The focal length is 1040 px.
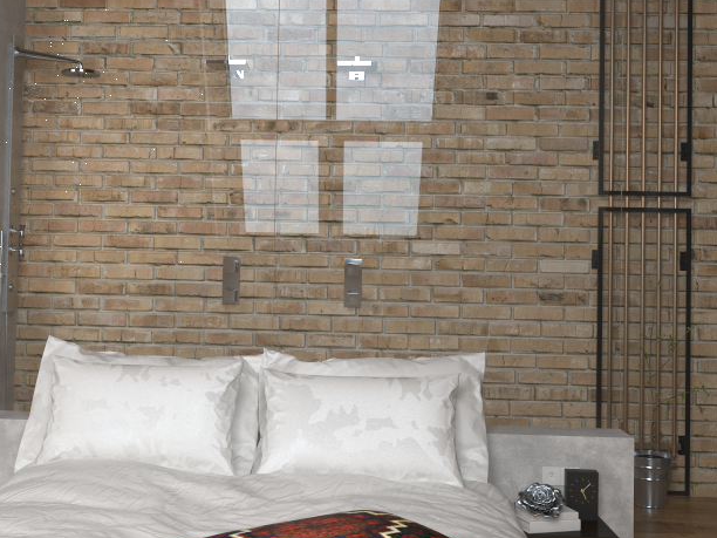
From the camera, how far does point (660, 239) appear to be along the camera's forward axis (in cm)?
526

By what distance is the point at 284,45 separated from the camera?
14.0 feet

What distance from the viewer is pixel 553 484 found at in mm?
4083

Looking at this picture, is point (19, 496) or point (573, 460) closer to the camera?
point (19, 496)

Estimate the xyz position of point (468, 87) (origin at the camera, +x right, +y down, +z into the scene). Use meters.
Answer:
(0.45, -0.75, 4.27)

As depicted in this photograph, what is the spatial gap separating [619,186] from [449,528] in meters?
1.84

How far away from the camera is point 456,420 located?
3.89 meters

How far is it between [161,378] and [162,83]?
128 centimetres

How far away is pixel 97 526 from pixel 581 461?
6.46 feet

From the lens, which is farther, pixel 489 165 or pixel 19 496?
pixel 489 165

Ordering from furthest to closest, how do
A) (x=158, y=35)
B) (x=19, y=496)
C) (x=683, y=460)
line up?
(x=683, y=460)
(x=158, y=35)
(x=19, y=496)

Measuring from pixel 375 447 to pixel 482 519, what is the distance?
52 cm

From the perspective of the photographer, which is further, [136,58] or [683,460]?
[683,460]

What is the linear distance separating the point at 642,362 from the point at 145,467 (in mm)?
2757

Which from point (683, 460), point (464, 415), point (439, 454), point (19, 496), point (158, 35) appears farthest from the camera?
point (683, 460)

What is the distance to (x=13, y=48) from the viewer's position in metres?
4.25

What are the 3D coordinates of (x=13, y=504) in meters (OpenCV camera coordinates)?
(-1.05, 0.72, 3.14)

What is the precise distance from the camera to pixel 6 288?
4265mm

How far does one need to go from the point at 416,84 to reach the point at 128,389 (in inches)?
66.6

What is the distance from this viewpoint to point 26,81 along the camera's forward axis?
4.25 meters

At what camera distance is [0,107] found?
4.25m

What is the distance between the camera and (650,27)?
525 cm

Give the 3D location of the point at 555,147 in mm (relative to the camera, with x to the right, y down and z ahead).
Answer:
(803, -499, 4280)
